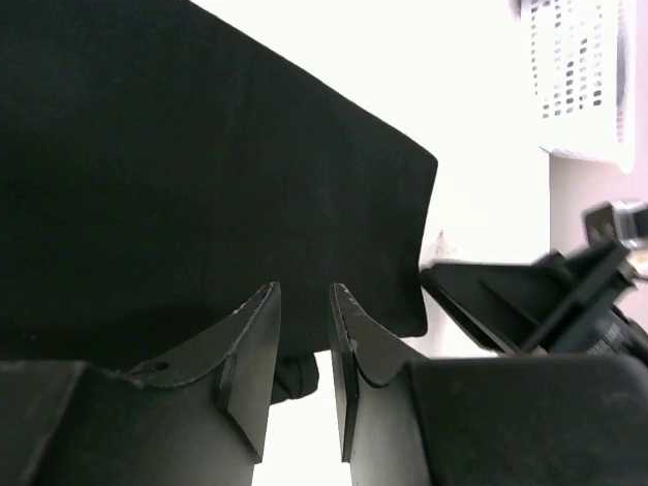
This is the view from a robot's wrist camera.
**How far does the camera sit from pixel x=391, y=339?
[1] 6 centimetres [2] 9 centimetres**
2

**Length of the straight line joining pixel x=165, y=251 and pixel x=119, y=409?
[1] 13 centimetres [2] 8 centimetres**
1

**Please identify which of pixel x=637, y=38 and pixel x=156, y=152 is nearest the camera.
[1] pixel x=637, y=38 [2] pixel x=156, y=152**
2

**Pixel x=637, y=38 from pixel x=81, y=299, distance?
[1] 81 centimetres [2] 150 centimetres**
1

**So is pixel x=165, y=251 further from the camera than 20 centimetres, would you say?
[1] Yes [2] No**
2

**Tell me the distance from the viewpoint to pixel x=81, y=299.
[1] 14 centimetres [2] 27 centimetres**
1

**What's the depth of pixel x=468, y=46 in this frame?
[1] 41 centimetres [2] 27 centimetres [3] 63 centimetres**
1

